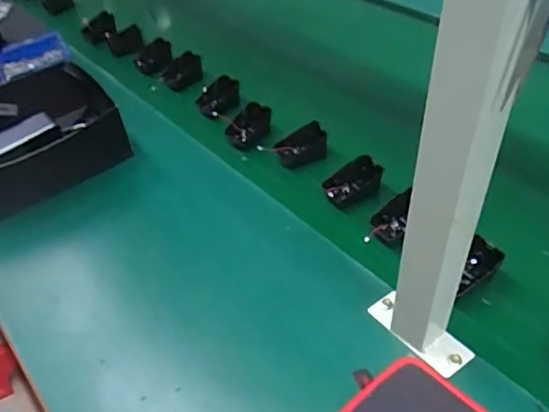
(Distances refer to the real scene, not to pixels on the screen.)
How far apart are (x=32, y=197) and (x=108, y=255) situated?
0.494 feet

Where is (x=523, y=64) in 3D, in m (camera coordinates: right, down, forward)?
(0.141, -0.080, 0.332)

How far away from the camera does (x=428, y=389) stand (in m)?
0.489

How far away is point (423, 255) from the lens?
44.6cm

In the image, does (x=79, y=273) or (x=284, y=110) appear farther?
(x=284, y=110)

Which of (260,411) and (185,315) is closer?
(260,411)

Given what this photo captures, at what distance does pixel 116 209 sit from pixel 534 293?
0.680 meters

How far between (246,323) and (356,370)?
12.4 centimetres

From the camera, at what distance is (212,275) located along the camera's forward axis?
62.1 centimetres

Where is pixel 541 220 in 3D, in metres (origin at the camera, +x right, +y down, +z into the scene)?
(0.423, 0.025, 0.911)

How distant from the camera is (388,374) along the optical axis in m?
0.501

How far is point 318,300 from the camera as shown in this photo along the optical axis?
58.0cm

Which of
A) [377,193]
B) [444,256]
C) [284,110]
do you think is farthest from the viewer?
[284,110]

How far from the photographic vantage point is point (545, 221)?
36.14 inches

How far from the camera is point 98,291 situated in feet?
1.975

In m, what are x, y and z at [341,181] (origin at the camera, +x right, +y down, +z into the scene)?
(0.082, -0.029, 0.686)

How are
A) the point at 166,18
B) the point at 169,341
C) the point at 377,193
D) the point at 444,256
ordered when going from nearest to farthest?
the point at 444,256 → the point at 169,341 → the point at 377,193 → the point at 166,18

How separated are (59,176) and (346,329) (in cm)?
41.3

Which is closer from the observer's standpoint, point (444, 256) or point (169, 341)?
point (444, 256)

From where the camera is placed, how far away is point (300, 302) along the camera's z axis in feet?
1.918

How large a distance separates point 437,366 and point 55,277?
431 millimetres

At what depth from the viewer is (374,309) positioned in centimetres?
55.3

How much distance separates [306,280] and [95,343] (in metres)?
0.238
